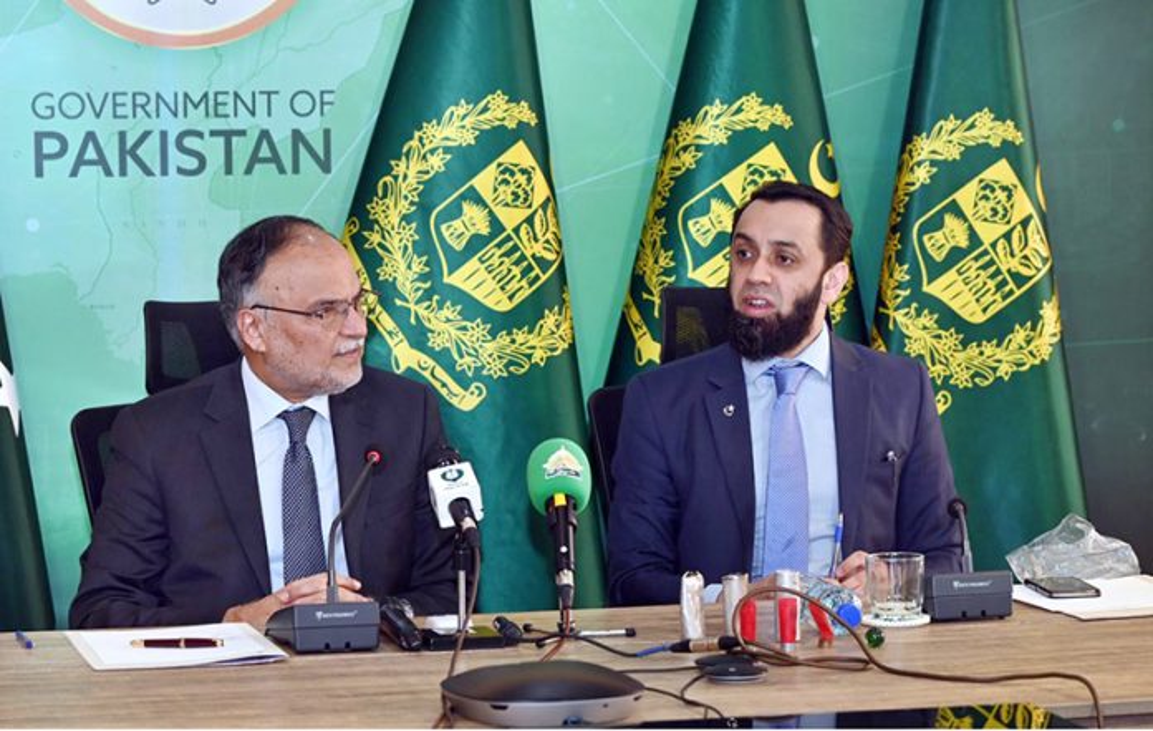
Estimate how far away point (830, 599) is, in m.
2.93
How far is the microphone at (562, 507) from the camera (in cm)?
272.9
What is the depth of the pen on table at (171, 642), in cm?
280.1
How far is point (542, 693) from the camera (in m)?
2.29
